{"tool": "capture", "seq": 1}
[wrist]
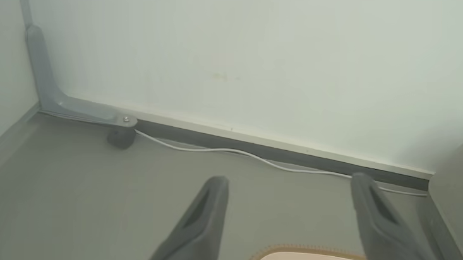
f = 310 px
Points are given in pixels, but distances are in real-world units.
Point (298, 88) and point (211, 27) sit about 23.4 centimeters from each other.
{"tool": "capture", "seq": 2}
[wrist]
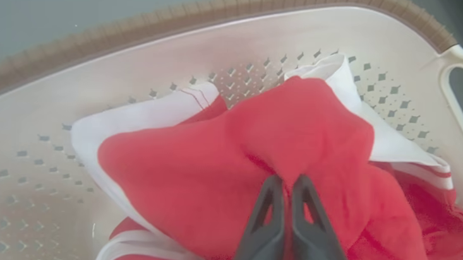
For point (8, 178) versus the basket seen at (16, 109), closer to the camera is the basket seen at (16, 109).
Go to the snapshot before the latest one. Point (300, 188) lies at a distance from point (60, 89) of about 64.0 centimeters.
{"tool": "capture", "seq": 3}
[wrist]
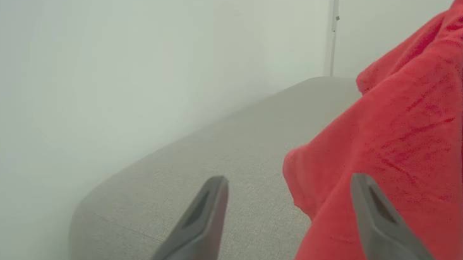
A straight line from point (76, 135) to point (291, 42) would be 96.6 centimeters long.
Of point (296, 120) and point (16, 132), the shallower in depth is point (16, 132).
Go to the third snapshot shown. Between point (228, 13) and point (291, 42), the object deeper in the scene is point (291, 42).
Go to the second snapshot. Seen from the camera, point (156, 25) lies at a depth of 18.5 centimeters.
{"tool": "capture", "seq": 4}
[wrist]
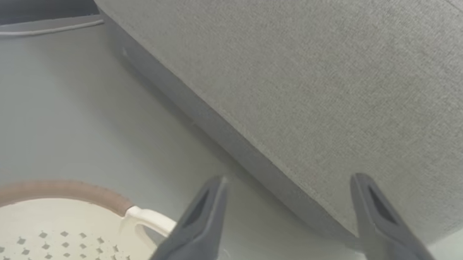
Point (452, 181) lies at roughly 22.5 centimeters from the camera.
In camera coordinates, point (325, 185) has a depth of 30.2 centimeters.
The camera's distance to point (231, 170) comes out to 47.6 centimeters.
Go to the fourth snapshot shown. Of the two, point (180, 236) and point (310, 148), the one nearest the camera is point (180, 236).
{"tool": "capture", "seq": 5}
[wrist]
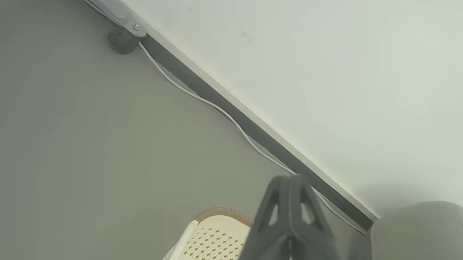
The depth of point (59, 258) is 47.0 centimeters.
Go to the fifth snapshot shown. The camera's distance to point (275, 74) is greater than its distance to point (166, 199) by 14.8 centimeters.
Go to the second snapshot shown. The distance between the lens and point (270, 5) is 19.2 centimeters.
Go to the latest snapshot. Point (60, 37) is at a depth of 72.9 centimeters.
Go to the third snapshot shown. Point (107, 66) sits 70.4 centimeters from the camera.
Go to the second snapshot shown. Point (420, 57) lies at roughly 16.8 centimeters from the camera.
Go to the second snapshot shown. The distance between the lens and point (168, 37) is 19.6 centimeters.
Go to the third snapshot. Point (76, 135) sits 67.8 centimeters from the camera.
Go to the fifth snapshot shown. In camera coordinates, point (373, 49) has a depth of 65.4 centimeters.
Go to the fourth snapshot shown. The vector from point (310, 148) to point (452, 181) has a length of 13.0 centimeters.
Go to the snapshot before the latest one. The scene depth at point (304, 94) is 28.5 centimeters.
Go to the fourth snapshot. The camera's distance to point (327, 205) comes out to 30.8 centimeters.
